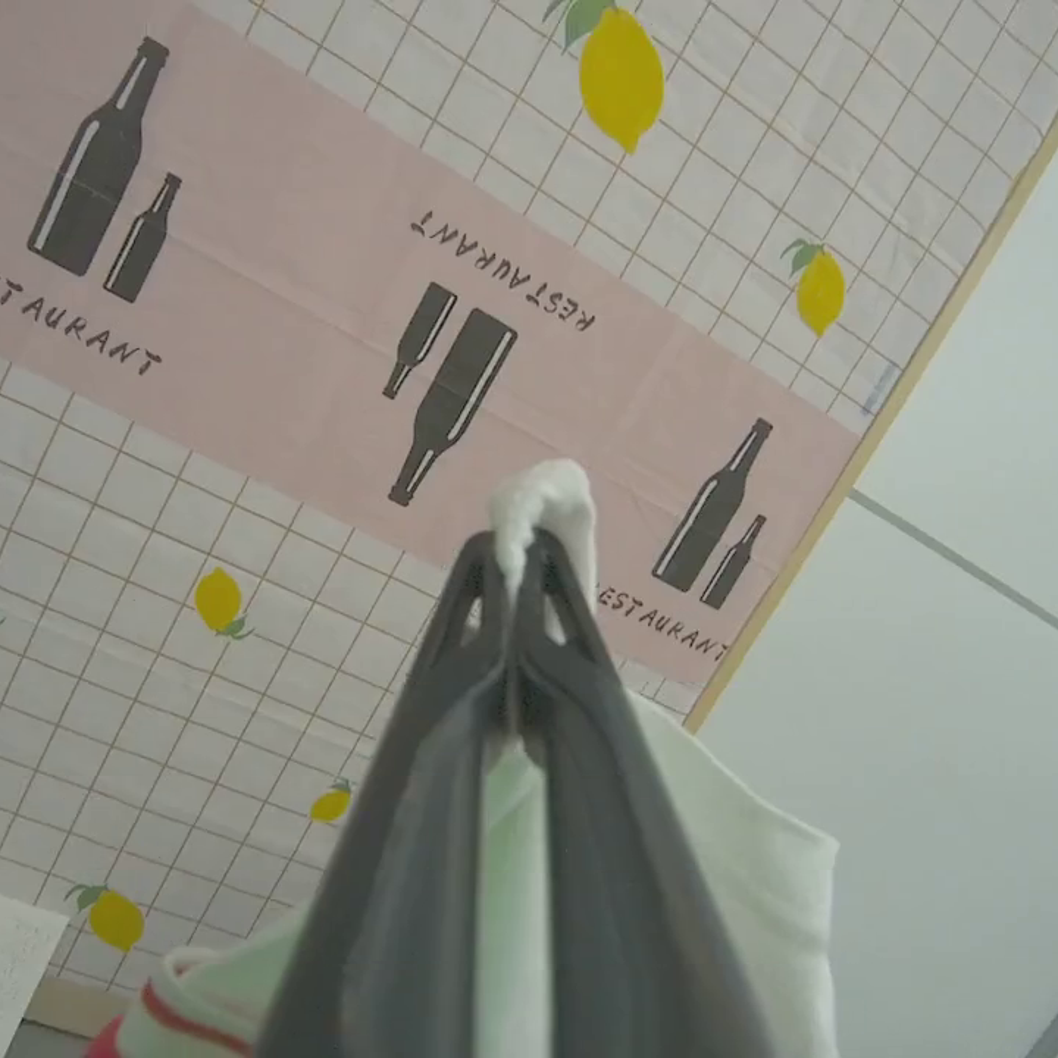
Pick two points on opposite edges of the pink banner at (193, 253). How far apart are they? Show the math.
Physical span ≈ 30.9 cm
Edges: (116, 410), (285, 67)
Span in pixels = √((285 - 116)² + (410 - 67)²) = 382 px
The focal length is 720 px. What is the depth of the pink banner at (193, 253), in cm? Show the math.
Depth = focal length × physical span / span in pixels = 720 × 30.9 / 382 = 58.2 cm
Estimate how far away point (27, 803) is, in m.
0.664
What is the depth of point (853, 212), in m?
0.660
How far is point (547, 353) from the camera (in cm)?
64.1
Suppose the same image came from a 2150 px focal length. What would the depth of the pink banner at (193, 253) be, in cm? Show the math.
Depth = focal length × physical span / span in pixels = 2150 × 30.9 / 382 = 173.9 cm
